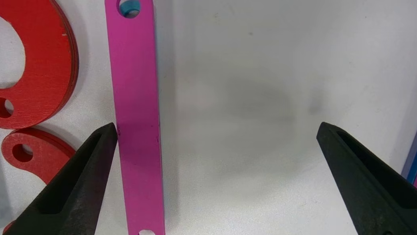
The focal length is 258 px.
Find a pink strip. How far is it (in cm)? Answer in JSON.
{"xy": [138, 120], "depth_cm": 12.1}
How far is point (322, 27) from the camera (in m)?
0.121
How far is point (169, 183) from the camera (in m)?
0.142
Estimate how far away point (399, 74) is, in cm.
12.9
